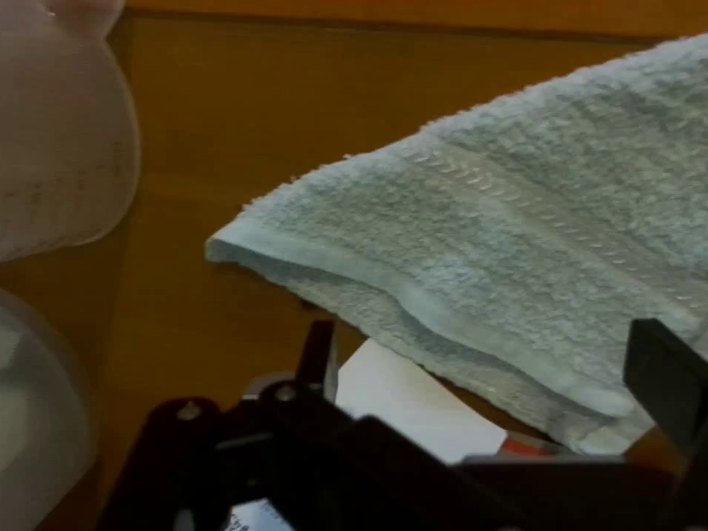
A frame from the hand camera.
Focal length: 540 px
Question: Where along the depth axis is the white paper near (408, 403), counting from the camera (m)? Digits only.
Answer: 0.254

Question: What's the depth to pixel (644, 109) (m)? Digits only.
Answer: 0.193

